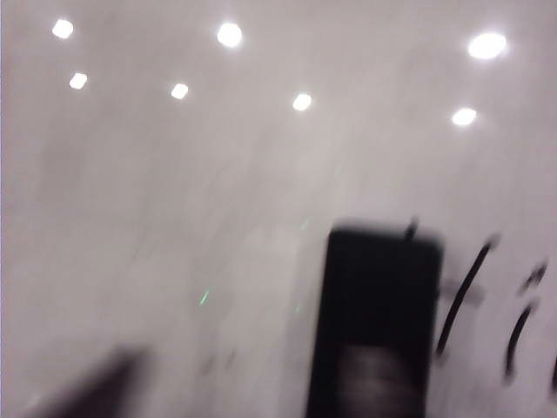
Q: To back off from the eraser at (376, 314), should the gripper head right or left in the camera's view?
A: Left
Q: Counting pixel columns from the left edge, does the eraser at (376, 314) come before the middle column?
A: No
